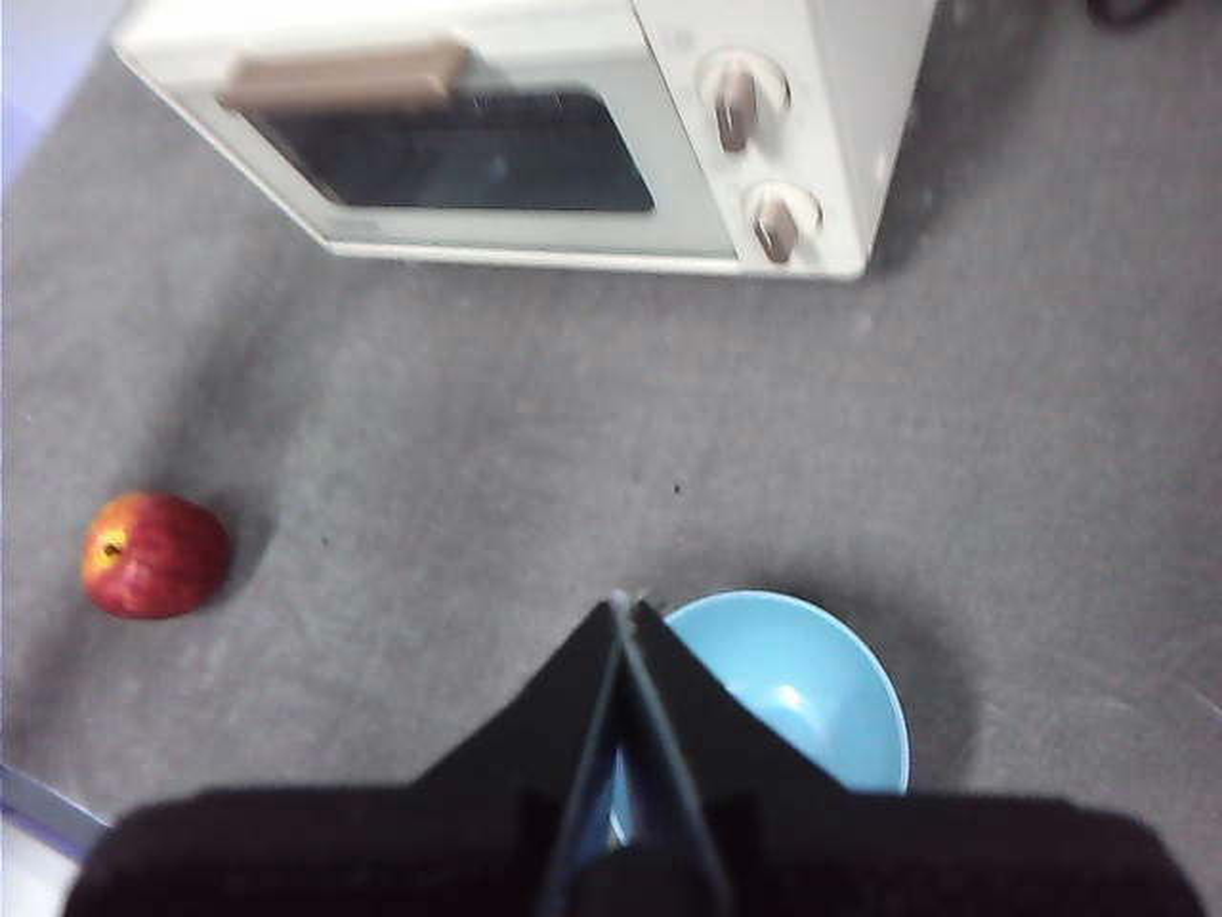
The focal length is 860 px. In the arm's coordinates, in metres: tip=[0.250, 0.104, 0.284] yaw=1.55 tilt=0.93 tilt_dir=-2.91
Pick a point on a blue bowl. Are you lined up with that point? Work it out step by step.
Blue bowl: pixel (802, 698)
Where the gripper would land if it went straight down: (828, 827)
Offset right in the picture ~ -0.005 m
Offset up in the picture ~ 0.052 m
Picture right, in the arm's axes = (cos(yaw), sin(yaw)) = (cos(1.55), sin(1.55)) = (0.021, 1.000)
Picture up, in the arm's axes = (-sin(yaw), cos(yaw)) = (-1.000, 0.021)
Move = offset right * picture right + offset up * picture up = -0.005 * (0.021, 1.000) + 0.052 * (-1.000, 0.021) = (-0.052, -0.004) m
Goal = tip + move = (0.250, 0.104) + (-0.052, -0.004) = (0.198, 0.100) m
Distance to move = sqrt((-0.052)**2 + (-0.004)**2) = 0.052 m
Lined up (within 0.02 m)? 0.052 >= 0.02, so no
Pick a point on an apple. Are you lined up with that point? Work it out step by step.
Apple: pixel (155, 554)
Where the gripper would land if it went straight down: (828, 827)
Offset right in the picture ~ -0.350 m
Offset up in the picture ~ 0.145 m
Picture right, in the arm's axes = (cos(yaw), sin(yaw)) = (cos(1.55), sin(1.55)) = (0.021, 1.000)
Picture up, in the arm's axes = (-sin(yaw), cos(yaw)) = (-1.000, 0.021)
Move = offset right * picture right + offset up * picture up = -0.350 * (0.021, 1.000) + 0.145 * (-1.000, 0.021) = (-0.152, -0.347) m
Goal = tip + move = (0.250, 0.104) + (-0.152, -0.347) = (0.098, -0.243) m
Distance to move = sqrt((-0.152)**2 + (-0.347)**2) = 0.379 m
Lined up (within 0.02 m)? 0.379 >= 0.02, so no
